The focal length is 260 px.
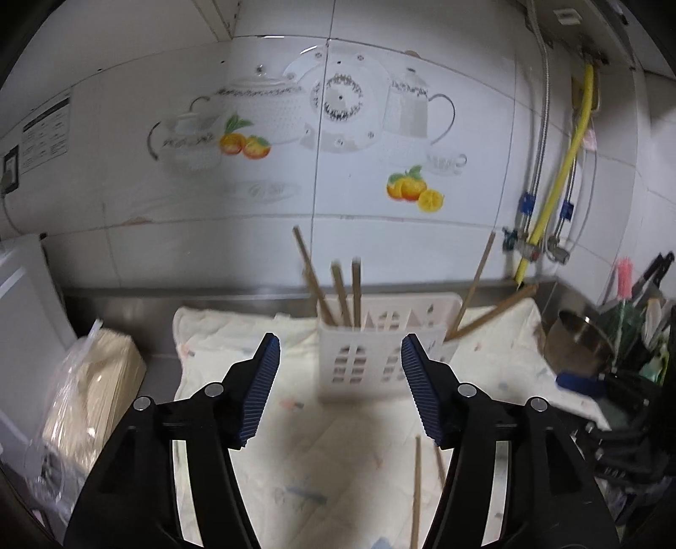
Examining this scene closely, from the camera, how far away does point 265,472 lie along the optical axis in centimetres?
22.4

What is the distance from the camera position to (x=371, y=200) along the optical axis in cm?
35.0

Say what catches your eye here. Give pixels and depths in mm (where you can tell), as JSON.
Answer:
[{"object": "white slotted utensil holder", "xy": [359, 359], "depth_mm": 289}, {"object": "yellow hose", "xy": [562, 169]}, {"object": "steel bowl", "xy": [579, 342]}, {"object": "pale quilted cloth", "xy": [220, 338], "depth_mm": 341}, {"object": "tiled wall", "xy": [338, 203], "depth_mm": 342}, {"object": "loose chopstick", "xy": [417, 490], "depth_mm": 213}]

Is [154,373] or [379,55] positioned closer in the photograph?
[379,55]

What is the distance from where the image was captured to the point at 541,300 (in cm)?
52.9

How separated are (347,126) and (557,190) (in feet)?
1.37

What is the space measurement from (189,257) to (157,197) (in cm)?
10.1

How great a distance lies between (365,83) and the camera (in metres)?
0.27

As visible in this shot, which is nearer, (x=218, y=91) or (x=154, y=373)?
(x=218, y=91)

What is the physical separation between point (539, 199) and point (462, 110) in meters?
0.26

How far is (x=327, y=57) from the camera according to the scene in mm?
243

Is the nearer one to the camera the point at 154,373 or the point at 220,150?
the point at 220,150

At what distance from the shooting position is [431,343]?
0.29 meters

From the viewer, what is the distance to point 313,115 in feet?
0.92

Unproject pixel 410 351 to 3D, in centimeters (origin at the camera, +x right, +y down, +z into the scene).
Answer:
(3.0, 3.4, 10.6)

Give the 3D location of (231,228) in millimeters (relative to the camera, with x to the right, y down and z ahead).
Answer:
(-146, -60, 325)

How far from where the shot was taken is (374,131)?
0.998ft

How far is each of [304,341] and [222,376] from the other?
0.443ft
